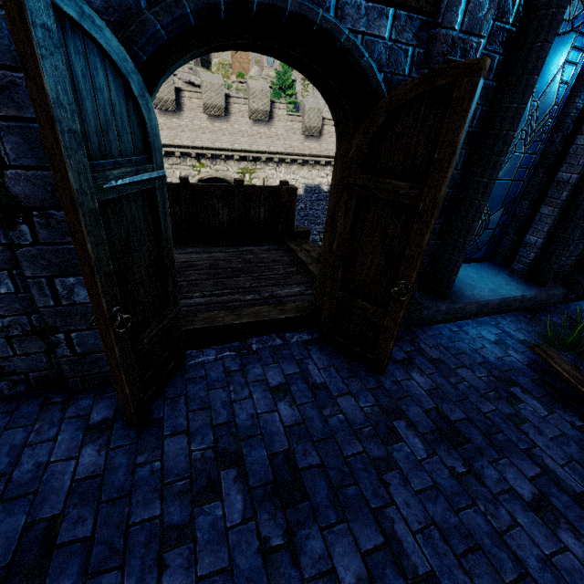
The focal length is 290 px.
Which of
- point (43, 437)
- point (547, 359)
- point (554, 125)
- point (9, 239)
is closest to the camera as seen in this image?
point (9, 239)

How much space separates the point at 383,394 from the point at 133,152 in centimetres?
286

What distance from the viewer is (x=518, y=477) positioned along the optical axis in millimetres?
2262

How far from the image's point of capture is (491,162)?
269 centimetres

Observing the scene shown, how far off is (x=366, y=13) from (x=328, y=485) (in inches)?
133

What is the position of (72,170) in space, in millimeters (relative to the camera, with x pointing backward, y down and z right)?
(-1403, -585, -1055)

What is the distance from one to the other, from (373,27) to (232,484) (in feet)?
11.2

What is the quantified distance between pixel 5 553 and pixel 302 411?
1.99 m

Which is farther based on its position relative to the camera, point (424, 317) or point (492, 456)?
point (424, 317)

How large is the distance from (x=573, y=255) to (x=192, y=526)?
559cm

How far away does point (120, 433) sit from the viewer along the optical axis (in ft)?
7.48

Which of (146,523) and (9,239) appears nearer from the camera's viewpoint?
(146,523)

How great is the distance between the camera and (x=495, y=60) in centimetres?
245

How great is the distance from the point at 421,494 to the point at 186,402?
77.8 inches

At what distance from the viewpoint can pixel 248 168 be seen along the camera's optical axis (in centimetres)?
2223

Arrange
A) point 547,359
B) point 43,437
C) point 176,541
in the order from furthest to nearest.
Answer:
point 547,359, point 43,437, point 176,541

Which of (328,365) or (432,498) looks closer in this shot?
(432,498)

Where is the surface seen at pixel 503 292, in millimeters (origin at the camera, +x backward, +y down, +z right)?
(-3695, 6, 2673)

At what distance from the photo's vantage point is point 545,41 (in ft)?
7.35

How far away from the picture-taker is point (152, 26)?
166cm

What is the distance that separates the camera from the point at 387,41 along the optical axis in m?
2.20

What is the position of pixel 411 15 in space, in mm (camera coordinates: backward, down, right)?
(-2172, -2053, 886)

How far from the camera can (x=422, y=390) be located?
2965 millimetres
